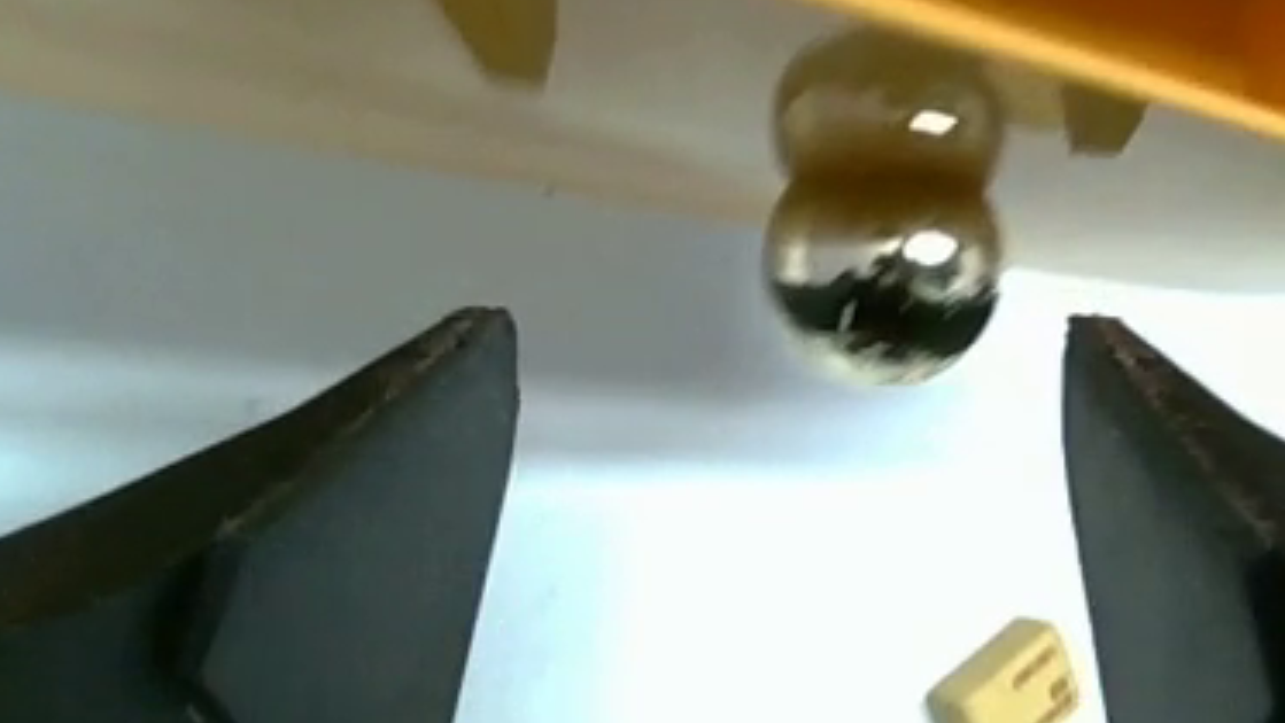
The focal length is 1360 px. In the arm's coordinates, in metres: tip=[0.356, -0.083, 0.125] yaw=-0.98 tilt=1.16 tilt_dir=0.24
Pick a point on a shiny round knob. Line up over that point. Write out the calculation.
Shiny round knob: at (883, 266)
Spot straight below the gripper: (783, 344)
Gap right in the picture ≈ -0.010 m (measured parallel to the ground, though from here the point appears right of the landing spot)
Gap up in the picture ≈ 0.005 m
Picture right, in the arm's axes = (cos(yaw), sin(yaw)) = (cos(-0.98), sin(-0.98)) = (0.557, -0.830)
Picture up, in the arm's axes = (-sin(yaw), cos(yaw)) = (0.830, 0.557)
Move = gap right × picture right + gap up × picture up = -0.010 × (0.557, -0.830) + 0.005 × (0.830, 0.557) = (-0.001, 0.011) m
Target = tip + move = (0.356, -0.083) + (-0.001, 0.011) = (0.355, -0.072) m
Distance to move = √((-0.001)² + 0.011²) = 0.011 m
Already lined up (within 0.02 m)? 0.011 < 0.02, so yes
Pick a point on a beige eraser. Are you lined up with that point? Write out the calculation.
Beige eraser: at (1014, 693)
Spot straight below the gripper: (783, 344)
Gap right in the picture ≈ 0.137 m
Gap up in the picture ≈ -0.071 m
Picture right, in the arm's axes = (cos(yaw), sin(yaw)) = (cos(-0.98), sin(-0.98)) = (0.557, -0.830)
Picture up, in the arm's axes = (-sin(yaw), cos(yaw)) = (0.830, 0.557)
Move = gap right × picture right + gap up × picture up = 0.137 × (0.557, -0.830) + (-0.071) × (0.830, 0.557) = (0.017, -0.153) m
Target = tip + move = (0.356, -0.083) + (0.017, -0.153) = (0.373, -0.236) m
Distance to move = √(0.017² + (-0.153)²) = 0.154 m
Lined up (within 0.02 m)? 0.154 ≥ 0.02, so no
